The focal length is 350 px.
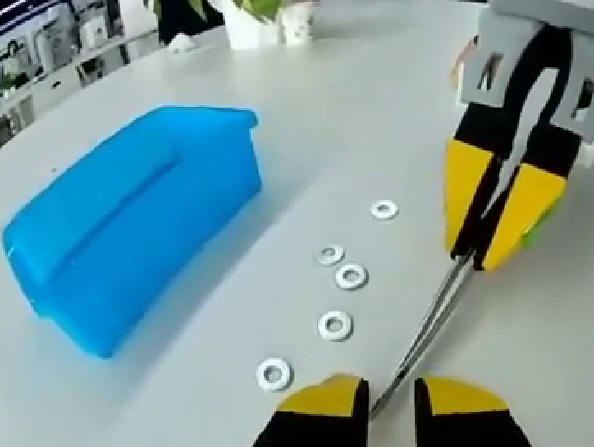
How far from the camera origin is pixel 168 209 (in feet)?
0.58

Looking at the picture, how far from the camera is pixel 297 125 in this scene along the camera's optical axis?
1.020 feet

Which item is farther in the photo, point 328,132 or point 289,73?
point 289,73

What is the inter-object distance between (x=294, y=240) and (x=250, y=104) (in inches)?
9.35

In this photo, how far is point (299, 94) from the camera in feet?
1.24

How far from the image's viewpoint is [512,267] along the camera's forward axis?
0.485 feet

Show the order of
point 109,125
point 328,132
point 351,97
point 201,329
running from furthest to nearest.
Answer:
point 109,125 → point 351,97 → point 328,132 → point 201,329

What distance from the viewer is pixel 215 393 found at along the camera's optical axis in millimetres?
134

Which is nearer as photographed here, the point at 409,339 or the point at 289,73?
the point at 409,339

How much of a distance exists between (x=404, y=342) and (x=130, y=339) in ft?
0.46

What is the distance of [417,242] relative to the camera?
0.17m

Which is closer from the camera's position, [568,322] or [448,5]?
[568,322]

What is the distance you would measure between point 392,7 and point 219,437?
126.3cm

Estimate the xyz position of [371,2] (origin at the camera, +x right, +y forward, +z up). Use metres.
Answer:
(0.253, 1.204, 0.915)

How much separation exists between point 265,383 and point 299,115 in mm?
258

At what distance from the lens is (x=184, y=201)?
0.18 m

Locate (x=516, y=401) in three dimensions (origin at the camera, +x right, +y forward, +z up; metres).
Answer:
(0.079, 0.100, -0.070)

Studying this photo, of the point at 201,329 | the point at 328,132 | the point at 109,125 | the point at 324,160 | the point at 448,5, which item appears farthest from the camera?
the point at 448,5

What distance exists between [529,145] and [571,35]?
68 millimetres

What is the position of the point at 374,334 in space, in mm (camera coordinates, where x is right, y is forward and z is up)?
(32, 141, -48)

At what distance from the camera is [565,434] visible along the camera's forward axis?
0.270ft

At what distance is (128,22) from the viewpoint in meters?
2.72

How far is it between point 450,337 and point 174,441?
0.13 meters
